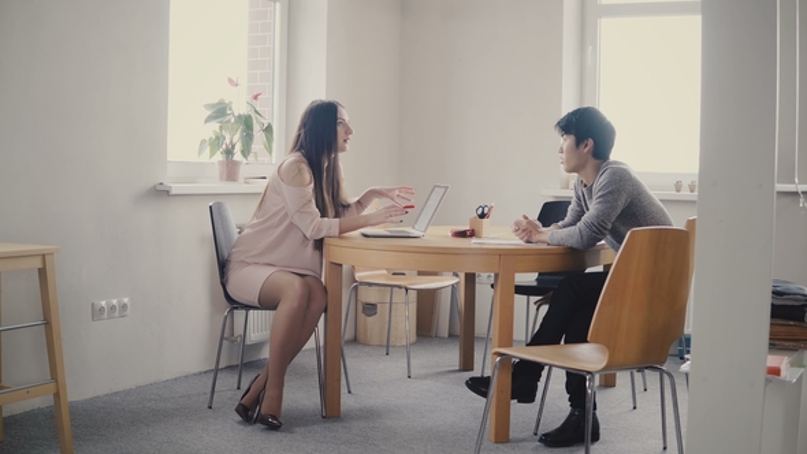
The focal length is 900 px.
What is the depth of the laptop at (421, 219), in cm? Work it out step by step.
Opposite edges: (366, 237), (449, 186)
Real size: about 38.7 cm
Size in pixels = sqrt((449 - 366)^2 + (237 - 186)^2) = 97 px
Depth = focal length * real size / size in pixels = 900 * 38.7 / 97 = 359.1 cm
